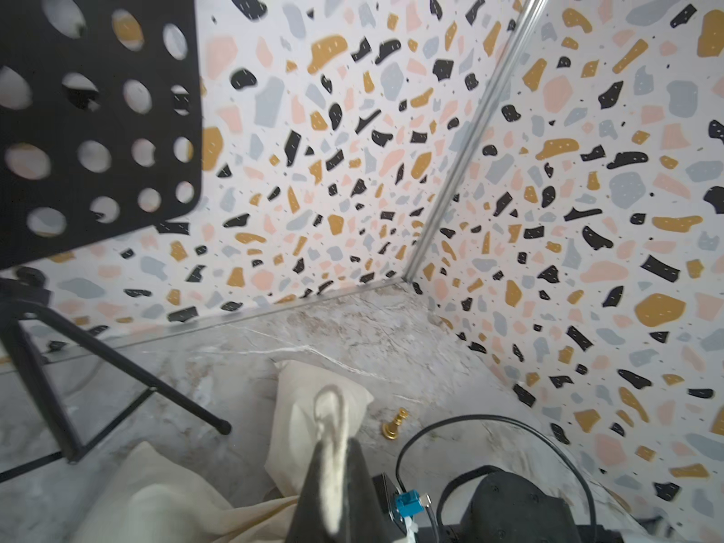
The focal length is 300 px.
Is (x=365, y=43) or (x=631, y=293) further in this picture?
(x=631, y=293)

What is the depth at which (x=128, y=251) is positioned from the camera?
18.90 inches

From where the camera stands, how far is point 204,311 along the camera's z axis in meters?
0.640

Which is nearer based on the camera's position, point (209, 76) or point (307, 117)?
point (209, 76)

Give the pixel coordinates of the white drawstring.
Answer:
(327, 404)

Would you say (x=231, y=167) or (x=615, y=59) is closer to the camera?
(x=231, y=167)

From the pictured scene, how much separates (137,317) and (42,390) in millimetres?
274

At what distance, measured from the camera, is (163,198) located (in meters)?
0.309

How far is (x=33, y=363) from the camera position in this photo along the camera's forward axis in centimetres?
28.0

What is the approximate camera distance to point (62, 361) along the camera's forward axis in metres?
0.466

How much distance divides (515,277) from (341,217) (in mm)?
455

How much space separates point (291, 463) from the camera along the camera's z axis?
39.6 centimetres

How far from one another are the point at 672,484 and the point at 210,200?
0.996m

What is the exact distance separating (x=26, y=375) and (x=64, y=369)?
23.8cm

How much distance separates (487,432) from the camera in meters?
0.639

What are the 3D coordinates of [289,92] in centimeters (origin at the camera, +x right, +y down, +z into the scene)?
(-12.0, -27.3, 49.8)

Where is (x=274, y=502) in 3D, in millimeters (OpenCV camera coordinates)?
(-107, 265, 356)

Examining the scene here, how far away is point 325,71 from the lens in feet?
1.689
